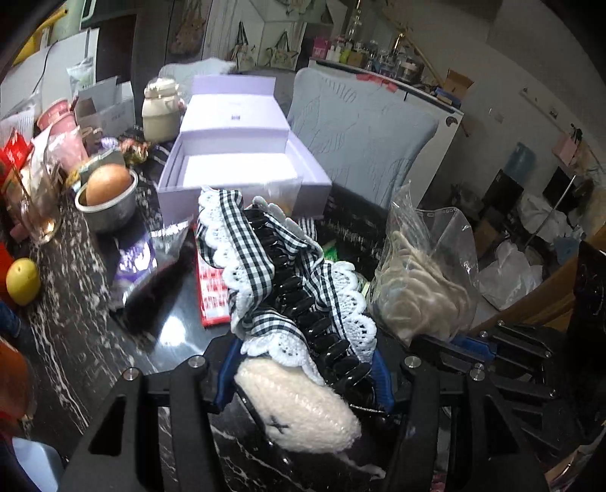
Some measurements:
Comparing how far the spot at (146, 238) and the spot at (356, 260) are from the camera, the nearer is the spot at (146, 238).
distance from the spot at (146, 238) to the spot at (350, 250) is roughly 24.5 cm
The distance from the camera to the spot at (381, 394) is 6.9 cm.
